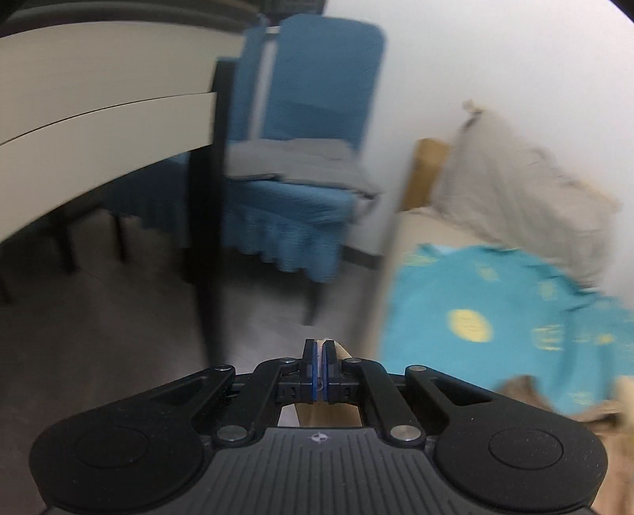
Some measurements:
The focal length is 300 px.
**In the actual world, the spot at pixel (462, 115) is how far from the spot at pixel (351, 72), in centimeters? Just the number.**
41.9

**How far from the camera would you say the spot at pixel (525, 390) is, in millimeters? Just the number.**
263

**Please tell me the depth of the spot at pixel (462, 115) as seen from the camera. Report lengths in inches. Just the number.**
34.2

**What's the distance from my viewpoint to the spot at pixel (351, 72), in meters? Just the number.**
0.913

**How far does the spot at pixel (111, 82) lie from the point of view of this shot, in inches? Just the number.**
7.4

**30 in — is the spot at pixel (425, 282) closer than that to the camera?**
Yes

